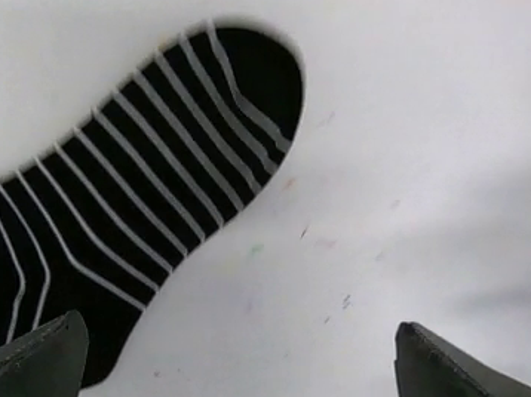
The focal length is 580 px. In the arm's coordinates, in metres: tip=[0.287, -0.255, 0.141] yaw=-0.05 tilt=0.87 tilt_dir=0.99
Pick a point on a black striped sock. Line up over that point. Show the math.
Black striped sock: pixel (91, 225)
Going straight down, the gripper lands at: (102, 260)
Error right in the image ≈ -0.004 m
Error up in the image ≈ 0.015 m
Image right, in the arm's axes = (cos(yaw), sin(yaw)) = (cos(-0.05), sin(-0.05)) = (0.999, -0.050)
Image up, in the arm's axes = (-sin(yaw), cos(yaw)) = (0.050, 0.999)
Move = error right * image right + error up * image up = -0.004 * (0.999, -0.050) + 0.015 * (0.050, 0.999) = (-0.003, 0.015) m
Goal = tip + move = (0.287, -0.255) + (-0.003, 0.015) = (0.284, -0.240) m
Length of the move = sqrt((-0.003)^2 + 0.015^2) = 0.015 m
Lined up before the move (within 0.02 m)? 0.015 < 0.02, so yes
